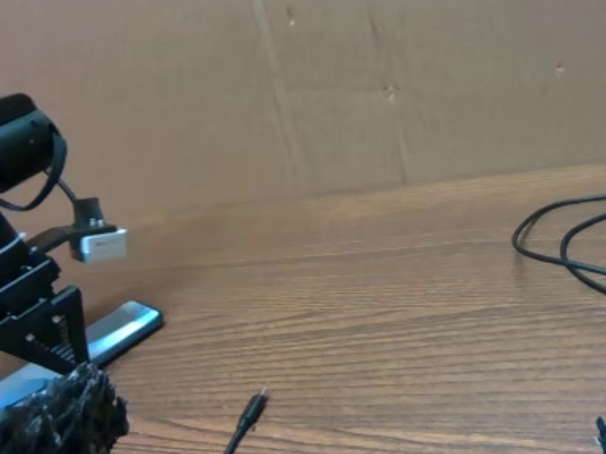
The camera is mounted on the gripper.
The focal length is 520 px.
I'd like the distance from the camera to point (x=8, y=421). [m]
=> 0.076
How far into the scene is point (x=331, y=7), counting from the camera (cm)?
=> 57.7
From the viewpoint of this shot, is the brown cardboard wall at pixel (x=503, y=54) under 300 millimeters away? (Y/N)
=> N
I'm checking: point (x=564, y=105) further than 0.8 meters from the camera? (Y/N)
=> N
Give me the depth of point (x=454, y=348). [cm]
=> 35.8
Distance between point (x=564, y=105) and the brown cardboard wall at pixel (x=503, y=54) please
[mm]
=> 86
